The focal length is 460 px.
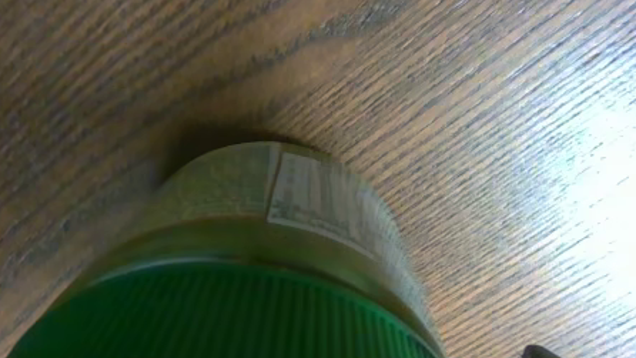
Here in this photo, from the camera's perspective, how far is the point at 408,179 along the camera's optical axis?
4.55 inches

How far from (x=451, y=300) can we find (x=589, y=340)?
0.043 meters

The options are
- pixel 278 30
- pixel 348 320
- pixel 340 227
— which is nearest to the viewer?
pixel 348 320

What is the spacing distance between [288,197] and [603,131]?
3.20 inches

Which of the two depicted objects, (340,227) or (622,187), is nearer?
(340,227)

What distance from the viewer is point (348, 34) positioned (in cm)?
10.5

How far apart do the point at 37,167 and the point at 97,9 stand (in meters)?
0.043

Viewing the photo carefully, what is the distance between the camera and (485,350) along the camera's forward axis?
0.132m

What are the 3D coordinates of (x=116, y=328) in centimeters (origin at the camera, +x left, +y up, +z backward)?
(2.2, -1.7, -5.0)

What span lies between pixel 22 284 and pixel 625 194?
0.531 feet

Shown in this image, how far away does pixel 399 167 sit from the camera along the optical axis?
11.5 centimetres

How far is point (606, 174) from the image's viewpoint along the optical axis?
0.115m

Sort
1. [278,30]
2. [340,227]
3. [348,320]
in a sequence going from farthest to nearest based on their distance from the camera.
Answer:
[278,30] → [340,227] → [348,320]

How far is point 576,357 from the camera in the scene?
133 millimetres

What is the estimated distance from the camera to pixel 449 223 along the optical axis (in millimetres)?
119

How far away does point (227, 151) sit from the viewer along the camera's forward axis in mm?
102

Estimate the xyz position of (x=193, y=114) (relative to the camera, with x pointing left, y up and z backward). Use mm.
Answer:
(30, 15, -110)

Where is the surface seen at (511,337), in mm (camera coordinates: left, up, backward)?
(-55, -45, -131)

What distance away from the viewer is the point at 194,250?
6.2 centimetres

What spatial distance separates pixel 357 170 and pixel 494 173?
0.034 m

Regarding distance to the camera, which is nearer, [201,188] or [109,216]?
[201,188]

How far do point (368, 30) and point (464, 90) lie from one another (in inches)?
1.03
